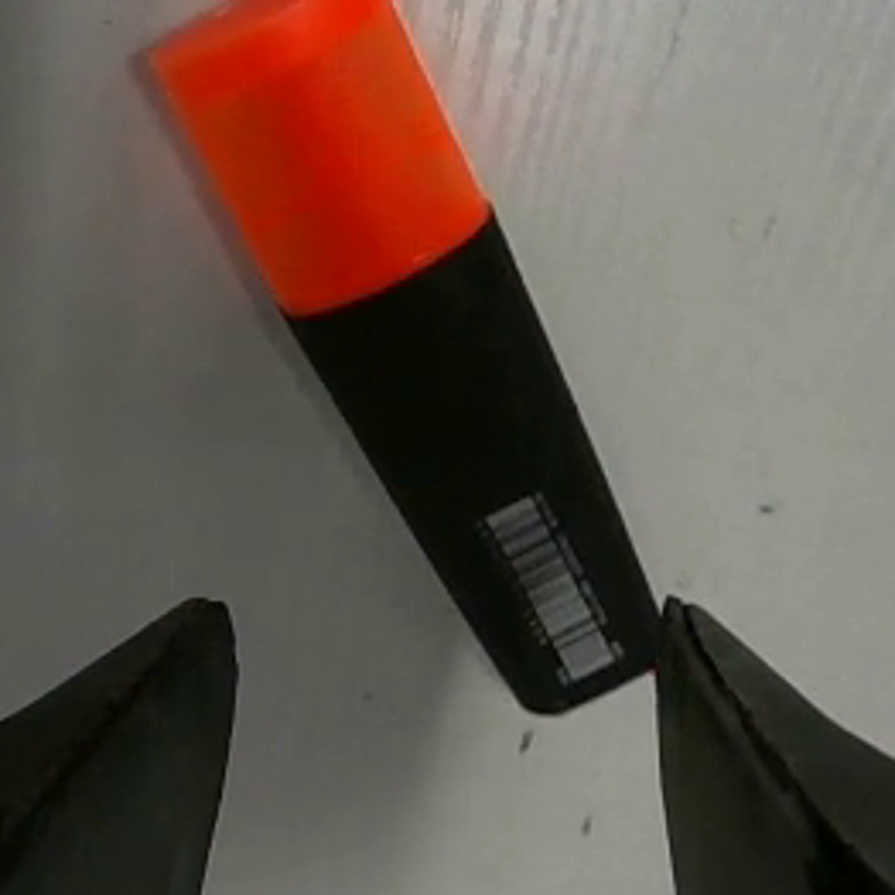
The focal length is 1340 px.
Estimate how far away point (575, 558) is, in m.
0.178
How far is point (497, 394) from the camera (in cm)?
16.2
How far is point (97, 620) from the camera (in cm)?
18.1
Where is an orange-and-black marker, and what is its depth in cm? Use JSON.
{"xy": [302, 97], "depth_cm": 13.9}
